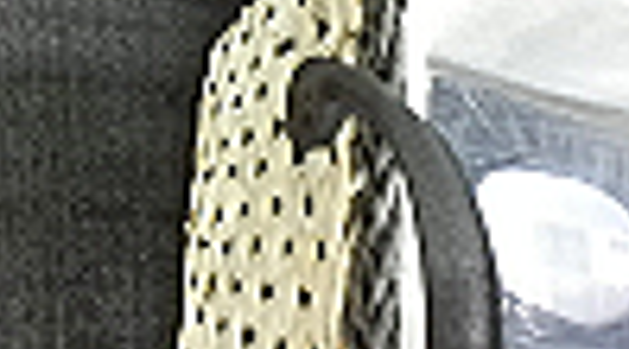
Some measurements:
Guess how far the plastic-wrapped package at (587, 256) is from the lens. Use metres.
Roughly 0.324 m.
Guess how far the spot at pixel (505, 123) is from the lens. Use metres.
Roughly 0.291 m.
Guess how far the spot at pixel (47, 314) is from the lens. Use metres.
Roughly 0.262 m.
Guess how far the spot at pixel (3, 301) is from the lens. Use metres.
Roughly 0.255 m.
